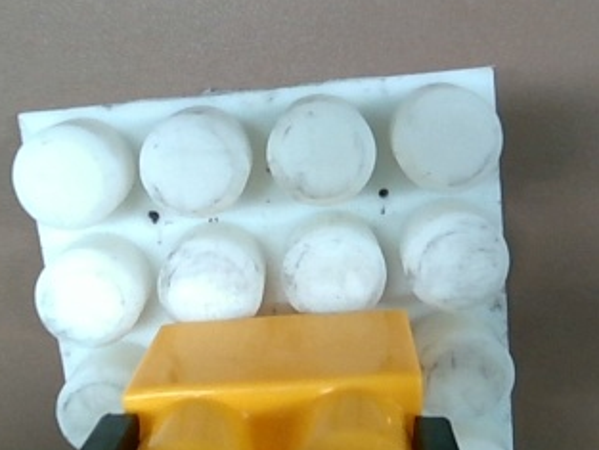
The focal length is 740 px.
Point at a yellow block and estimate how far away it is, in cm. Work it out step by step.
Position in the image: (280, 412)
Edges: (141, 444), (410, 431)
Apparent span = sqrt((410 - 141)^2 + (444 - 431)^2) = 269 px
True span ≈ 5.2 cm
Distance from the camera = focal length * true span / apparent span = 740 * 5.2 / 269 = 14.3 cm
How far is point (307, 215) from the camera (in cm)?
20.2
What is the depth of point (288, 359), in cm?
16.4
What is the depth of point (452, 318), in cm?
20.8
